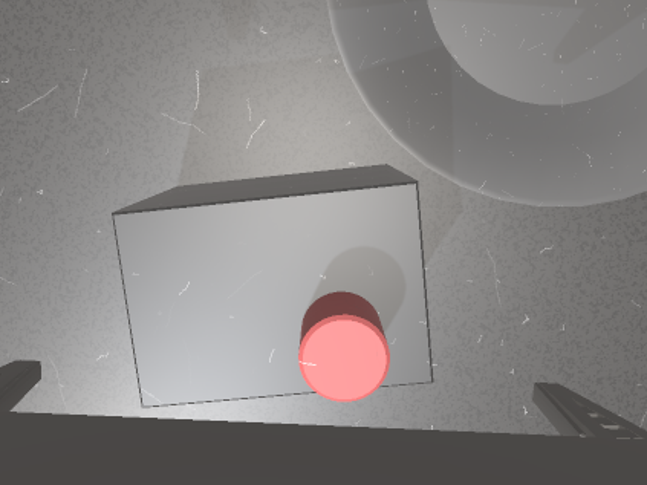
### Say the depth of the cylinder @ column 343, row 348. Answer in a sentence.
The estimated depth of the cylinder @ column 343, row 348 from the camera is 179 mm.

### Is the distance from the camera to the box @ column 263, row 277 smaller than the distance from the camera to the point at column 477, row 198? Return a boolean.
True

### Give the depth of the plate @ column 560, row 68 relative to the camera. Answer in a sentence.
From where the picture was taken, the plate @ column 560, row 68 is about 283 mm away.

